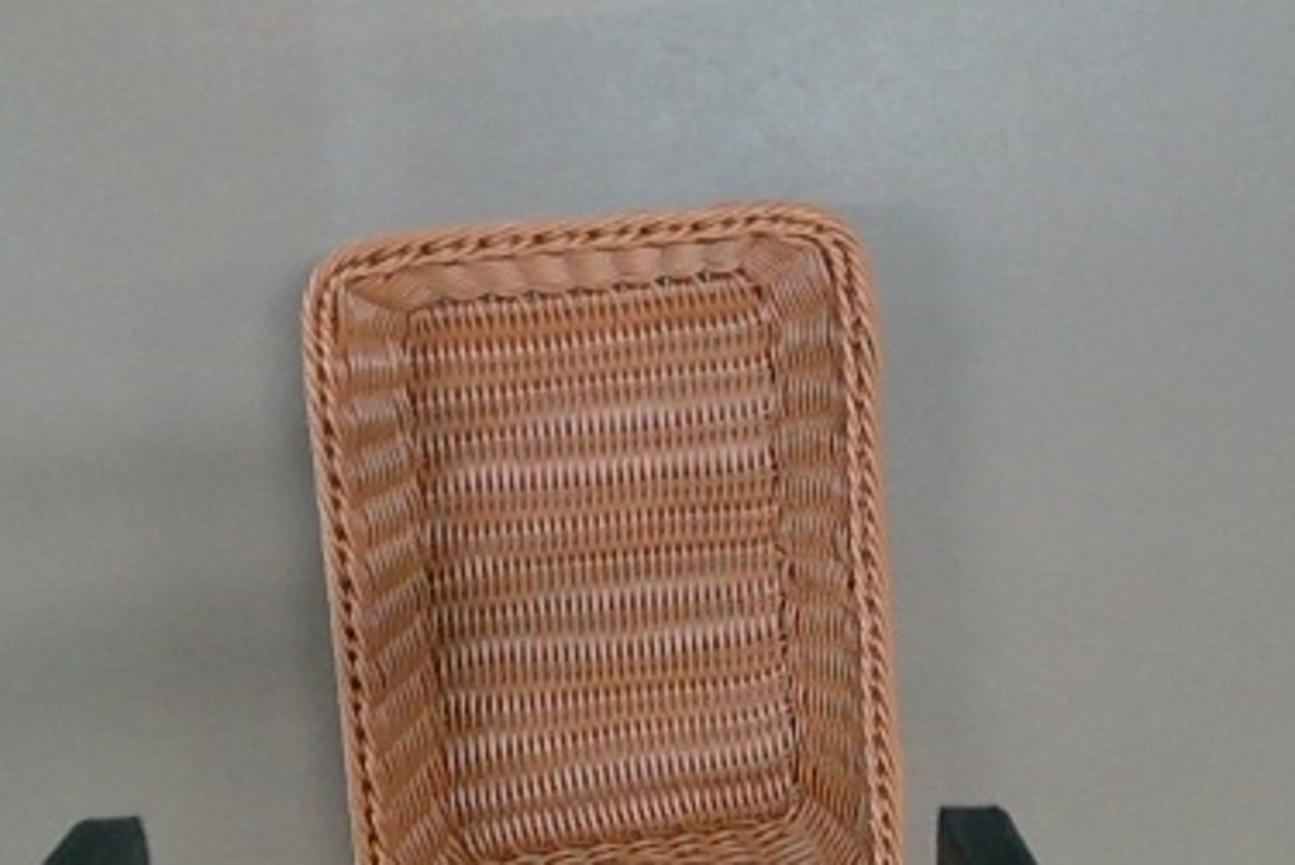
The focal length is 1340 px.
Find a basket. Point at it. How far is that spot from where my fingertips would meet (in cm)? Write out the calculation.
Where the fingertips would meet: at (547, 835), depth: about 16.4 cm
Basket: at (601, 429), depth: about 63.1 cm
Forward = object depth - fingertip depth = 63.1 - 16.4 = 46.7 cm
Right of the fingertips: about -0.5 cm
Down from the fingertips: about -2.3 cm
Total distance = sqrt(forward^2 + right^2 + down^2) = sqrt(46.7^2 + (-0.5)^2 + (-2.3)^2) = 46.8 cm
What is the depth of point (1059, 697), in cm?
65.6
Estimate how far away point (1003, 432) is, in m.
0.641
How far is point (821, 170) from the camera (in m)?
0.626
